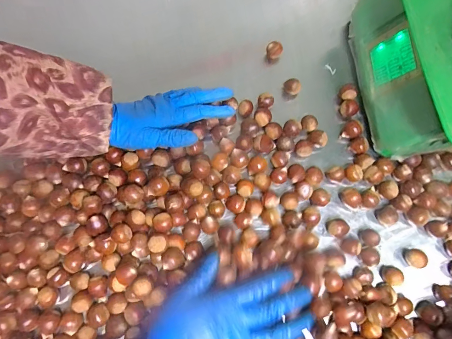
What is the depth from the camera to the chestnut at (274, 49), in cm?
44.5
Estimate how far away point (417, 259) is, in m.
0.36
